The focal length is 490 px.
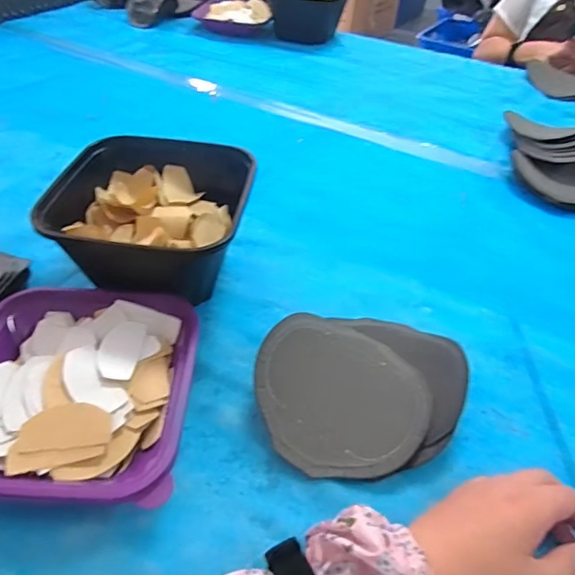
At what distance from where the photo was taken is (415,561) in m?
0.270

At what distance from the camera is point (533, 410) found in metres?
0.434

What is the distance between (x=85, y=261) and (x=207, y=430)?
0.195m

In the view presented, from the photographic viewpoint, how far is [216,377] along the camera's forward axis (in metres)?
0.424

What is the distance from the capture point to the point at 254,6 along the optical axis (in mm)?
1159

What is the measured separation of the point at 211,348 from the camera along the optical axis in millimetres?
447

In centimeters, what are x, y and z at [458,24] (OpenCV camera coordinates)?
(85.0, -131.4, 246.6)

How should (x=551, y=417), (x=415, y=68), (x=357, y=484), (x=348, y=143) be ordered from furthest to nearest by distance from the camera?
(x=415, y=68)
(x=348, y=143)
(x=551, y=417)
(x=357, y=484)

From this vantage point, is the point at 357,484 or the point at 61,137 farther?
the point at 61,137

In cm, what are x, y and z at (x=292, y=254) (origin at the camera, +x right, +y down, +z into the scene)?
(0.5, -3.8, 55.9)

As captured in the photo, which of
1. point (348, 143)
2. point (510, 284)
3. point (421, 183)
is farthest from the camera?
point (348, 143)

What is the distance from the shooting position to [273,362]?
402 millimetres

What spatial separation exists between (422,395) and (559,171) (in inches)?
17.84

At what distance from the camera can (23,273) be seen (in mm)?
470

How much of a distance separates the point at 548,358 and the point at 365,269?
0.192m

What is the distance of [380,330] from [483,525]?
0.626 feet

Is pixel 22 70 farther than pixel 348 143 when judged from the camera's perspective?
Yes

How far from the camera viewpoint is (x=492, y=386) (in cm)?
44.7

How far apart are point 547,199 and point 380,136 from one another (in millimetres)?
259

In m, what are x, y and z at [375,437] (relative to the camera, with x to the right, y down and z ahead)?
(0.066, 0.114, 0.384)

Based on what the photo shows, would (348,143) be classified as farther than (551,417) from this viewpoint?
Yes

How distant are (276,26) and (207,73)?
275 mm

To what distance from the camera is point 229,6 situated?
1.176m
